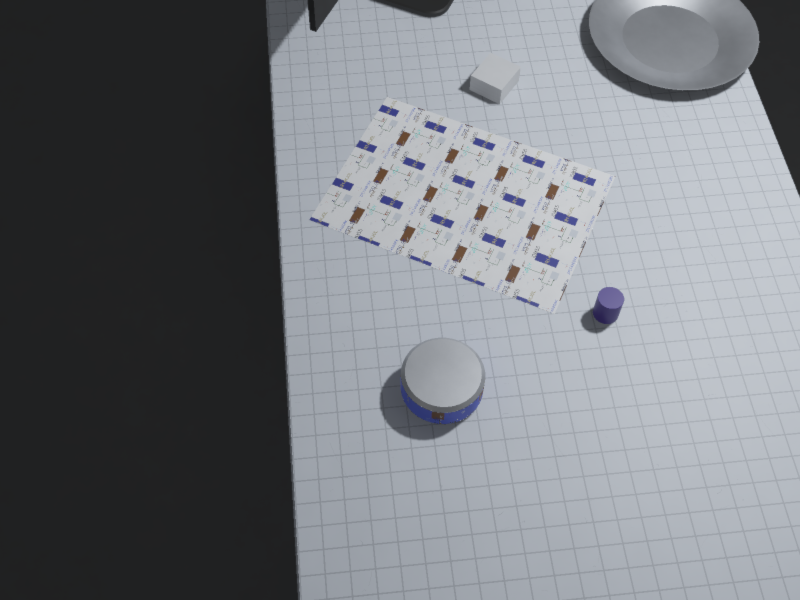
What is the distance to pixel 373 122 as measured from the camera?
124.0 cm

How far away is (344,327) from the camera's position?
1085mm

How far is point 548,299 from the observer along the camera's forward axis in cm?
110.7

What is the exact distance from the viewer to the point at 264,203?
2227 mm

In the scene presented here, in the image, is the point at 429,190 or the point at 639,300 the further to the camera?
the point at 429,190

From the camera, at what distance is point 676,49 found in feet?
4.29

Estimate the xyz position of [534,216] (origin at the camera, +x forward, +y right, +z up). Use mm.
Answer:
(1167, 154, 96)

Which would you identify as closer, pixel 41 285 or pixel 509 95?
pixel 509 95

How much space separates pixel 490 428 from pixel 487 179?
0.32m

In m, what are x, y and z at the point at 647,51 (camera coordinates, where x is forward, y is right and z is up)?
(1.306, 0.317, 0.319)

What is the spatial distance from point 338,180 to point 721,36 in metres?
0.54

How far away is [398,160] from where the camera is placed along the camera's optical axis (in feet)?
3.97

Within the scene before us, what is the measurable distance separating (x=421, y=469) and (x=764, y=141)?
59.9 centimetres

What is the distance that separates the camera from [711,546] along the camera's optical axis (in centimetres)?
96.1

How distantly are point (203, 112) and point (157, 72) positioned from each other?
176 millimetres

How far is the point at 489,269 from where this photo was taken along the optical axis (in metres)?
1.13

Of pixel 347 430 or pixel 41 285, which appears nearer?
pixel 347 430

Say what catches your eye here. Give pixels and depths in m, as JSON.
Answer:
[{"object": "cylinder", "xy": [608, 305], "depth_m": 1.067}, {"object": "block", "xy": [495, 78], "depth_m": 1.248}]
